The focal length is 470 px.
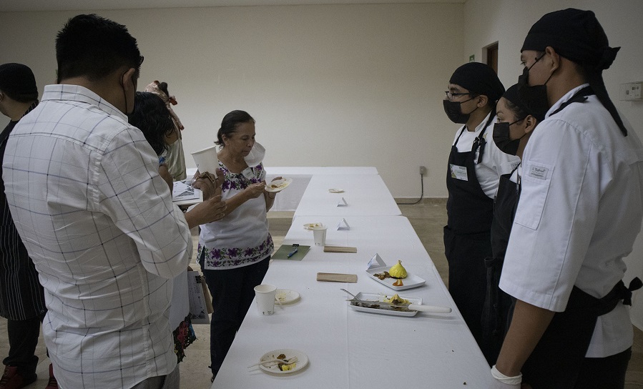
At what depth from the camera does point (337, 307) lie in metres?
1.76

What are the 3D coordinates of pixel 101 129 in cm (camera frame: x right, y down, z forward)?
(-46, -13, 98)

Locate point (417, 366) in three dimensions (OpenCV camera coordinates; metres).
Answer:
(0.27, 0.49, 1.35)

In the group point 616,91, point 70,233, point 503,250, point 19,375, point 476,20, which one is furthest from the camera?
point 476,20

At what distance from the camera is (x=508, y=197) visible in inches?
61.8

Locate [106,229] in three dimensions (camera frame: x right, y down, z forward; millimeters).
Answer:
(-469, 76, 1028)

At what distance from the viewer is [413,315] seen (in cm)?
164

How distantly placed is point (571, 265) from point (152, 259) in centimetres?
90

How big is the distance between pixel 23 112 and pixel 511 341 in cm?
228

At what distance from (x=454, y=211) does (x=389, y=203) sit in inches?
58.0

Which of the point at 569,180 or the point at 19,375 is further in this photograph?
the point at 19,375

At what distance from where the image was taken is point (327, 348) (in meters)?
1.45

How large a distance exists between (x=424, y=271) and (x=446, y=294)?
29cm

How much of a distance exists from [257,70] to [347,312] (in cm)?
634

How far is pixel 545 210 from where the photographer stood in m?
1.02

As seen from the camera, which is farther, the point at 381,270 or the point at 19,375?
the point at 19,375

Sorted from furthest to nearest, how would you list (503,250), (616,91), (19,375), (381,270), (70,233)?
(616,91), (19,375), (381,270), (503,250), (70,233)

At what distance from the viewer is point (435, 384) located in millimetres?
1266

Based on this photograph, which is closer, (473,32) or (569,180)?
(569,180)

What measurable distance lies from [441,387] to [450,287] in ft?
3.85

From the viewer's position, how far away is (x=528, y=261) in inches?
41.3

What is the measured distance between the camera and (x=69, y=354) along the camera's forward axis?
1074mm

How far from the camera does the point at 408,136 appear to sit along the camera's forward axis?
755 centimetres
